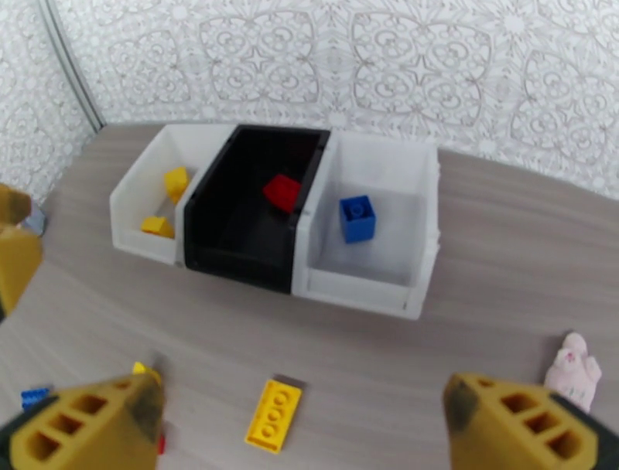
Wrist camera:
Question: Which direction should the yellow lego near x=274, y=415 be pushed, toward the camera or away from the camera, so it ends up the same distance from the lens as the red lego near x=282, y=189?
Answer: Away from the camera.

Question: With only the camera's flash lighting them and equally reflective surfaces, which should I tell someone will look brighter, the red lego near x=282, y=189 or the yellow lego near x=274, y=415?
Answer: The yellow lego.

